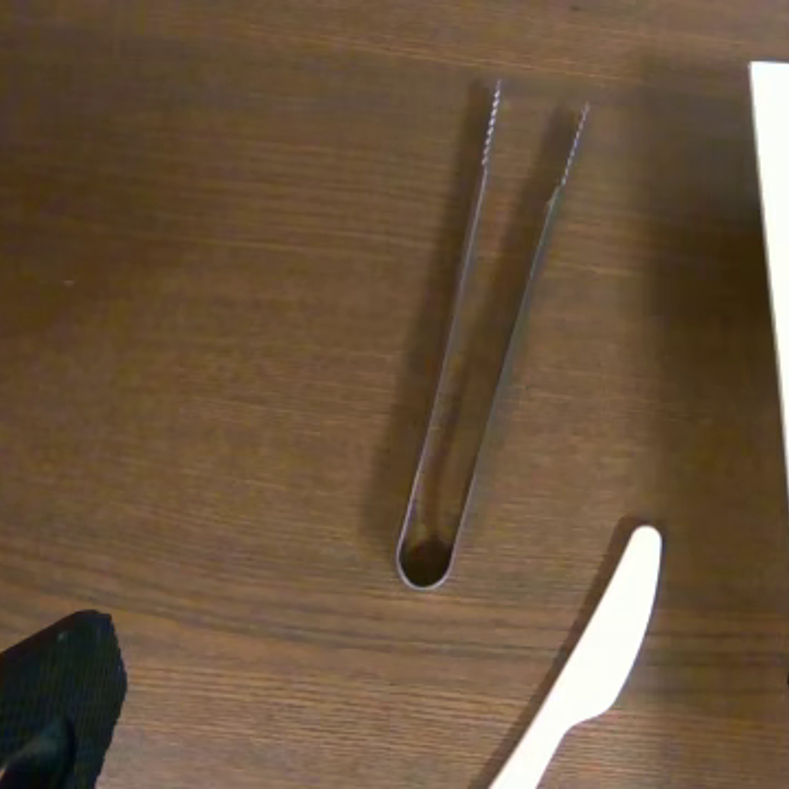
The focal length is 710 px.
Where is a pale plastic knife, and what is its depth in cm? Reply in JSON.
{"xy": [595, 676], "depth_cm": 27.2}
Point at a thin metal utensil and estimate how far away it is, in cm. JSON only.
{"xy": [428, 555], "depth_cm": 28.4}
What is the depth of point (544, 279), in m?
0.317
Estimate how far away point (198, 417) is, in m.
0.295
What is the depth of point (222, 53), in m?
0.342
